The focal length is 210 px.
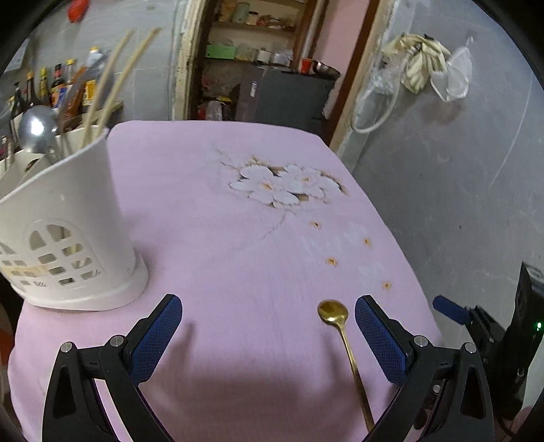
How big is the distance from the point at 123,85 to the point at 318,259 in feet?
2.767

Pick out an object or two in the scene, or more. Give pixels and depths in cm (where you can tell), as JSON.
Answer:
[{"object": "steel ladle", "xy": [36, 128]}, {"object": "pink flowered tablecloth", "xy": [238, 238], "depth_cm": 20.9}, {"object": "white slotted utensil holder", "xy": [75, 238]}, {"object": "gold spoon", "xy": [335, 315], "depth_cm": 17.0}]

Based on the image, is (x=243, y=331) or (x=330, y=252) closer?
(x=243, y=331)

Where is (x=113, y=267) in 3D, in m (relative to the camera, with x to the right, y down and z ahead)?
(-0.107, 0.021, 0.114)

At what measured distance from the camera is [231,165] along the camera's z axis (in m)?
0.305

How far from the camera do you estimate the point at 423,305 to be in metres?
0.196

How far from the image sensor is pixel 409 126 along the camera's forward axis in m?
0.584

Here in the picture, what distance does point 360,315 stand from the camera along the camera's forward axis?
10.1 centimetres

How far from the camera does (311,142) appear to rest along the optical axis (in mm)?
427

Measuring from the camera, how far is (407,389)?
41 mm

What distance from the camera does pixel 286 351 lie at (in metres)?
0.141

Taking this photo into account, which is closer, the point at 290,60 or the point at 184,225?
the point at 184,225

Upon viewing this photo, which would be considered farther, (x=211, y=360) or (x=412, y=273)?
(x=412, y=273)

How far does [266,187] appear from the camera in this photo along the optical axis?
285 millimetres

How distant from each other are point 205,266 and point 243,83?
1.449 metres

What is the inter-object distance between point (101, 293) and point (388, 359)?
0.603ft

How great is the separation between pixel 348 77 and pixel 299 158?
0.730m

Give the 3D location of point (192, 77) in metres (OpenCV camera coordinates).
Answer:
(-0.291, -0.604, 0.584)
